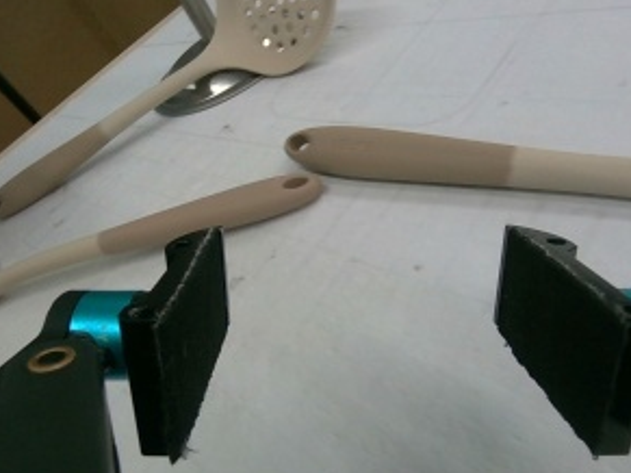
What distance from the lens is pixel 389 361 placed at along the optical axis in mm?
158

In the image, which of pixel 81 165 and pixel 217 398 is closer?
pixel 217 398

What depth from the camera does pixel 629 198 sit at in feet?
0.52

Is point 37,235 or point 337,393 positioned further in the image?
point 37,235

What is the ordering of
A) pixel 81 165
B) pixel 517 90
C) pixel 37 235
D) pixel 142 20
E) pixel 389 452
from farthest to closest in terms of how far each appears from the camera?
pixel 142 20, pixel 81 165, pixel 37 235, pixel 517 90, pixel 389 452

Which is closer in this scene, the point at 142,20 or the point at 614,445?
the point at 614,445

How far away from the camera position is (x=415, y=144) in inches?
7.81

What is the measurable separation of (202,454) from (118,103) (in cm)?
38.4

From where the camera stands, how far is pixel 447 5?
0.31 m

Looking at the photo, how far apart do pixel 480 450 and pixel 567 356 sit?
6.6 centimetres

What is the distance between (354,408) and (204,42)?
350 millimetres

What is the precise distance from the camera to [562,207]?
16.9cm

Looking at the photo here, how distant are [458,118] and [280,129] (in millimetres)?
110

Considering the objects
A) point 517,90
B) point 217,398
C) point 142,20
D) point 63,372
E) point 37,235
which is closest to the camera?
point 63,372

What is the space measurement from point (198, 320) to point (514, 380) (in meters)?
0.10

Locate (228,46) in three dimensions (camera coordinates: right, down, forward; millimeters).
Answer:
(-65, -142, 353)

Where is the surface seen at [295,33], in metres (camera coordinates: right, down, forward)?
(-0.014, -0.141, 0.329)

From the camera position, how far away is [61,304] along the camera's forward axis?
82mm

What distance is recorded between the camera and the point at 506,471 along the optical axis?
0.402 feet

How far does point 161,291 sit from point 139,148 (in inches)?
12.22

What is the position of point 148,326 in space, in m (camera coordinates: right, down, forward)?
(-0.024, 0.013, 0.067)

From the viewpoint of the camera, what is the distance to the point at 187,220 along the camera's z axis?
0.782ft

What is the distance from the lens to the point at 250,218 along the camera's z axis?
0.755 ft
